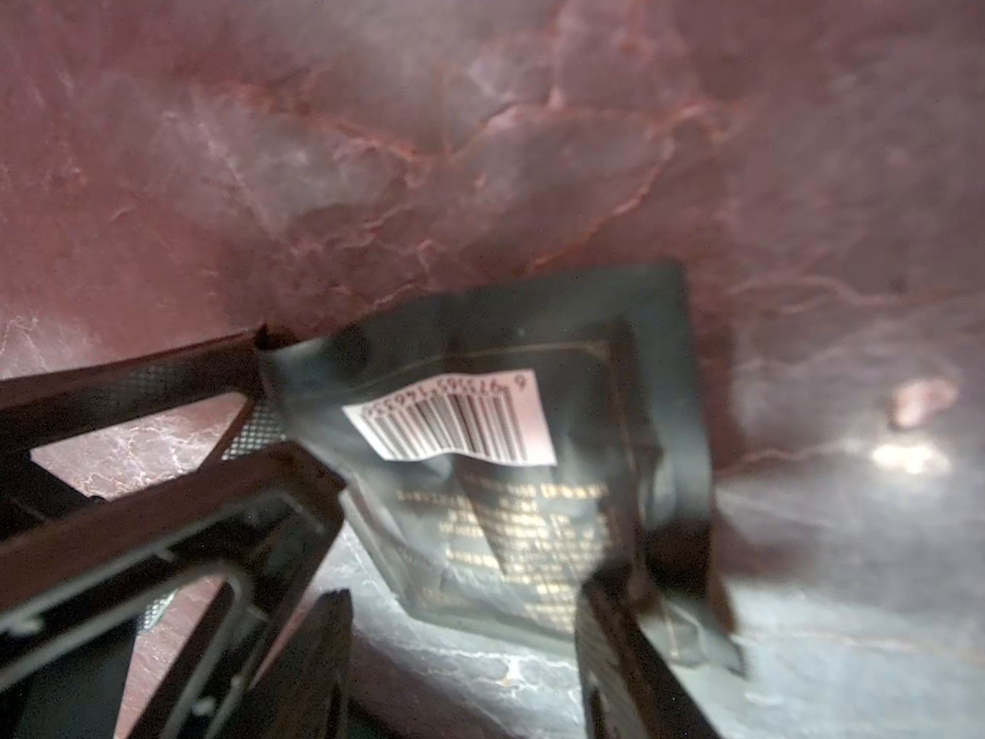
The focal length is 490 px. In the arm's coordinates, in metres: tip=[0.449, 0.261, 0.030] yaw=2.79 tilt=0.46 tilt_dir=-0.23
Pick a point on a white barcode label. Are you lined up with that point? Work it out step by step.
White barcode label: pixel (458, 419)
Spot straight below the gripper: (490, 556)
Error right in the image ≈ -0.007 m
Error up in the image ≈ 0.035 m
Image right, in the arm's axes = (cos(yaw), sin(yaw)) = (cos(2.79), sin(2.79)) = (-0.939, 0.344)
Image up, in the arm's axes = (-sin(yaw), cos(yaw)) = (-0.344, -0.939)
Move = error right × image right + error up × image up = -0.007 × (-0.939, 0.344) + 0.035 × (-0.344, -0.939) = (-0.005, -0.035) m
Goal = tip + move = (0.449, 0.261) + (-0.005, -0.035) = (0.444, 0.226) m
Length of the move = √((-0.005)² + (-0.035)²) = 0.035 m
Lined up (within 0.02 m)? 0.035 ≥ 0.02, so no
